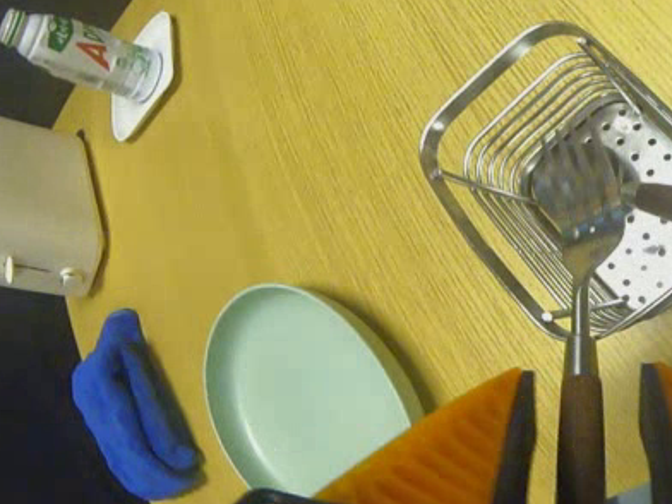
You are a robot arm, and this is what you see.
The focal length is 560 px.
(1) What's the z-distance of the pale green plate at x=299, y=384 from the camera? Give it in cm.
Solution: ~36.5 centimetres
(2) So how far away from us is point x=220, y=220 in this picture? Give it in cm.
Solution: ~45.4 centimetres
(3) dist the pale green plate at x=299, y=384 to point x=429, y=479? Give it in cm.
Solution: ~27.1 centimetres
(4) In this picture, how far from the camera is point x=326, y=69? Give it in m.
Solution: ~0.379 metres
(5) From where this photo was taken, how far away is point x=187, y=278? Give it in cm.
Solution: ~48.8 centimetres
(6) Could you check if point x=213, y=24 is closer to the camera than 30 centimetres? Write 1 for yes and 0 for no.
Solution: 0
